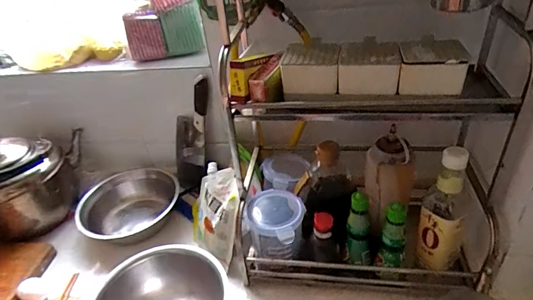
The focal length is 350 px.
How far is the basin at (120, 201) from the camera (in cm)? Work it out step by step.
Opposite edges: (76, 206), (174, 206)
True size: about 22.9 cm
Apparent size = 174 - 76 = 98 px
Depth = focal length * true size / apparent size = 350 * 22.9 / 98 = 81.8 cm
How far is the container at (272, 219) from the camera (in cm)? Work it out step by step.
Opposite edges: (274, 189), (274, 258)
True size: about 12.5 cm
Apparent size = 258 - 189 = 69 px
Depth = focal length * true size / apparent size = 350 * 12.5 / 69 = 63.4 cm
